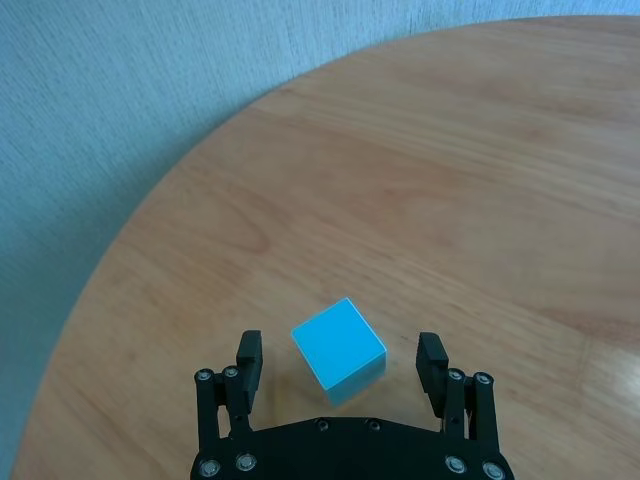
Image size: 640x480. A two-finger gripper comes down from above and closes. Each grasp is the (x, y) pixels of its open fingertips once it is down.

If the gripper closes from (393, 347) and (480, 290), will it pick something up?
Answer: No

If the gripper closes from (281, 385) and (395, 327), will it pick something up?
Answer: Yes

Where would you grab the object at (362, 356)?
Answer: [[292, 391], [387, 330]]

